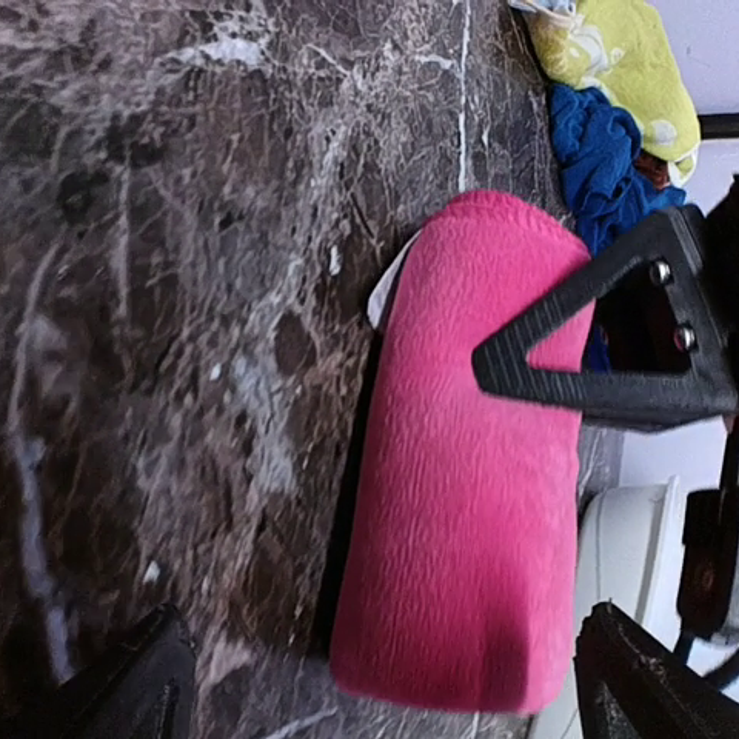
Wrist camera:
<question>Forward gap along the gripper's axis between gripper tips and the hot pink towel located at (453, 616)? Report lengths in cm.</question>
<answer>2.4 cm</answer>
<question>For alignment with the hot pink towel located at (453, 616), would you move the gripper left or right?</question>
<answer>Right</answer>
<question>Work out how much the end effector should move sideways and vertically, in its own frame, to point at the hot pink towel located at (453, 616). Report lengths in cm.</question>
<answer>1.8 cm to the right / 2.4 cm down</answer>
